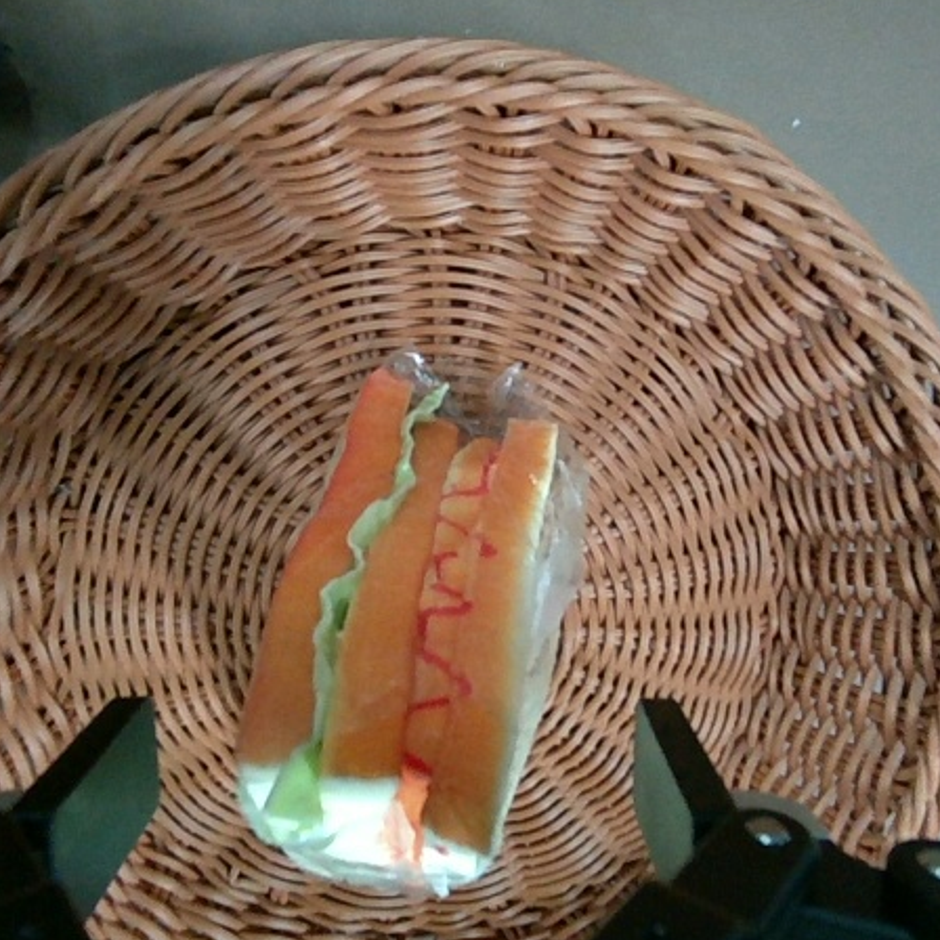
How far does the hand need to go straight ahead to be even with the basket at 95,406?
6.6 cm
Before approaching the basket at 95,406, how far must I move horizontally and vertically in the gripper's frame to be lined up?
left by 8.7 cm and up by 5.5 cm
